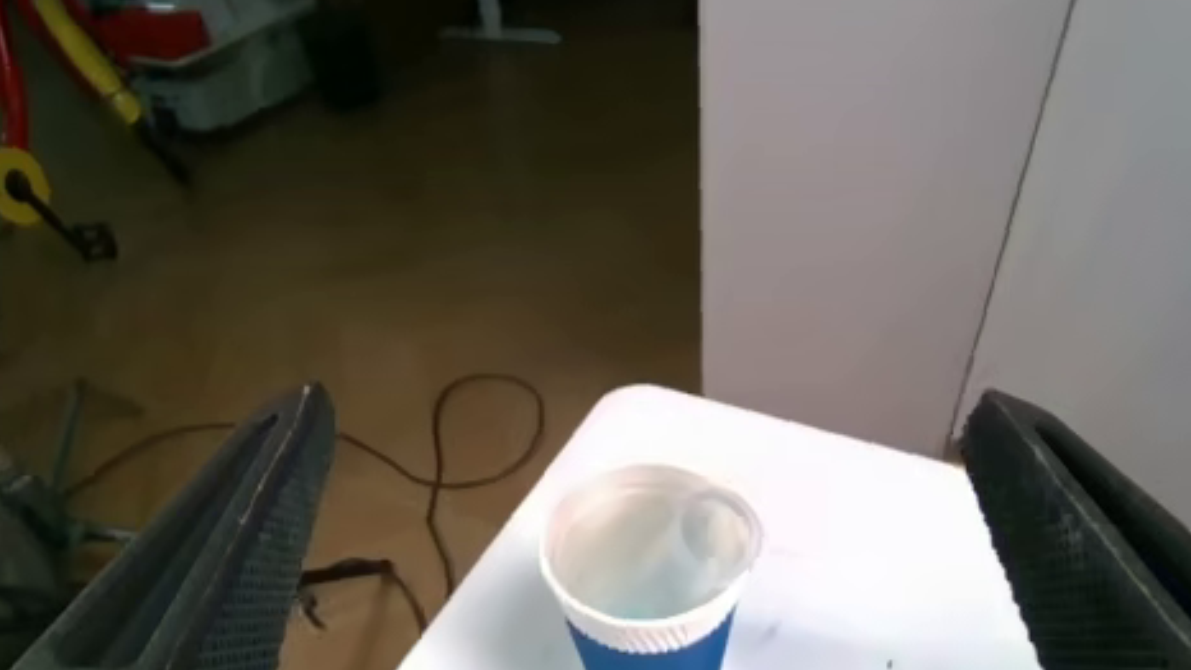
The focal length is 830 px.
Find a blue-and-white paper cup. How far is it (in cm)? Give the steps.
Position in the image: (650, 548)
Opposite edges: (543, 555), (732, 618)
Size in the image = sqrt((732 - 543)^2 + (618 - 555)^2) = 199 px
Real size ≈ 7.0 cm
Distance = focal length * real size / size in the image = 830 * 7.0 / 199 = 29.2 cm
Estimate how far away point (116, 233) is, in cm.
243.6
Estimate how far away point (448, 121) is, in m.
2.68
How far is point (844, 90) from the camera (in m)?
0.93
